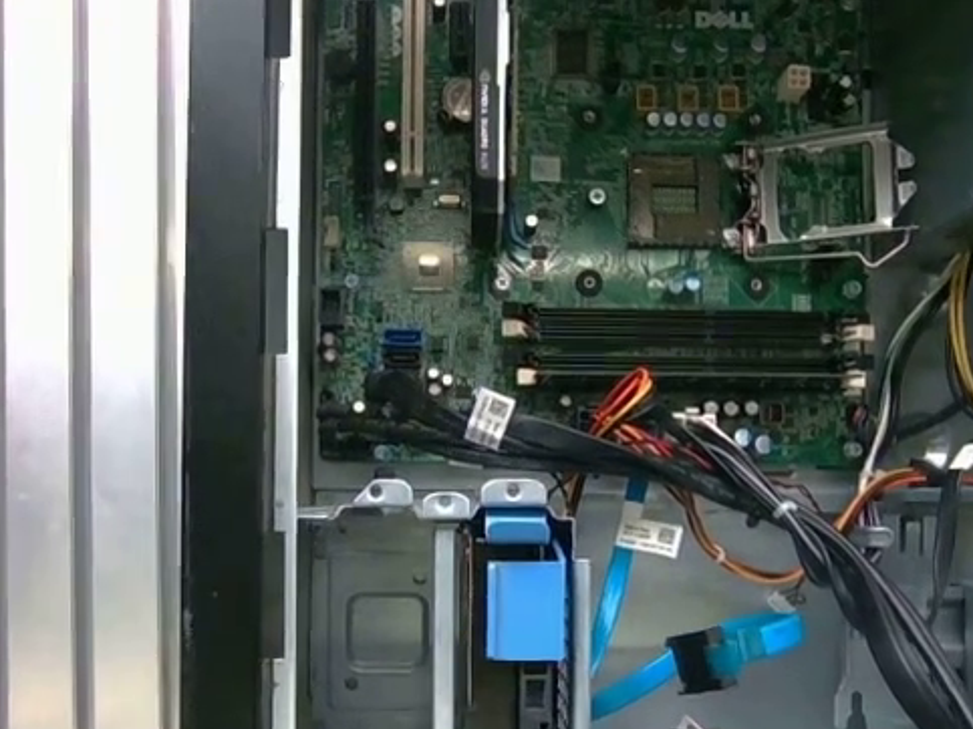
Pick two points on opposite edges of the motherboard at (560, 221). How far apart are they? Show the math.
Real size ≈ 23.4 cm
Endpoints: (321, 218), (871, 227)
Apparent size = √((871 − 321)² + (227 − 218)²) = 550 px
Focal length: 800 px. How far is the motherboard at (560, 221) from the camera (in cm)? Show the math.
Depth = focal length × real size / apparent size = 800 × 23.4 / 550 = 34.0 cm
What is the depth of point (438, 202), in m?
0.350
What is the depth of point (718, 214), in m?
0.352
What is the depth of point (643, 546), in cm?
31.1
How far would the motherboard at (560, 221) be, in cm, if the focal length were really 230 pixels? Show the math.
Depth = focal length × real size / apparent size = 230 × 23.4 / 550 = 9.8 cm
